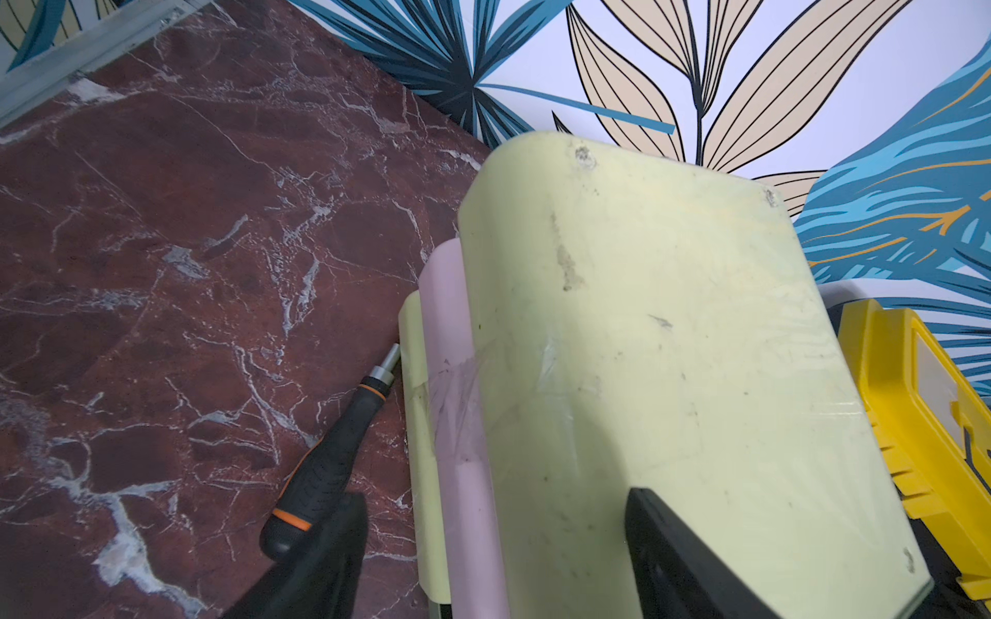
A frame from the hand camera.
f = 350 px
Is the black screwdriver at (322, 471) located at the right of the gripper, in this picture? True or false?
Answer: False
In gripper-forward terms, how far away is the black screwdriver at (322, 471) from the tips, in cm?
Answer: Approximately 10.2 centimeters
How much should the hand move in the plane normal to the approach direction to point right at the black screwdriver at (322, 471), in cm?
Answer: 11.7 centimeters to the left, then 11.1 centimeters down
